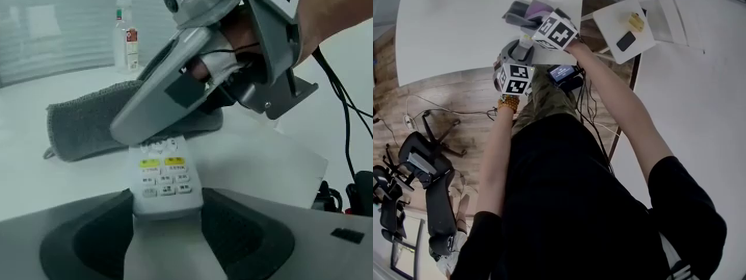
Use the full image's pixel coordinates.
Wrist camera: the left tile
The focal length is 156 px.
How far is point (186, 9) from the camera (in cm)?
9.1
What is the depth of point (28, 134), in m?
0.17
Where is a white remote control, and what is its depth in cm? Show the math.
Position in the image: (165, 178)
Edge pixels: (131, 185), (197, 172)
Apparent size = sqrt((197 - 131)**2 + (185 - 172)**2) = 67 px
Real size ~ 4.6 cm
Depth = focal length * real size / apparent size = 156 * 4.6 / 67 = 10.7 cm
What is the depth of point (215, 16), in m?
0.07
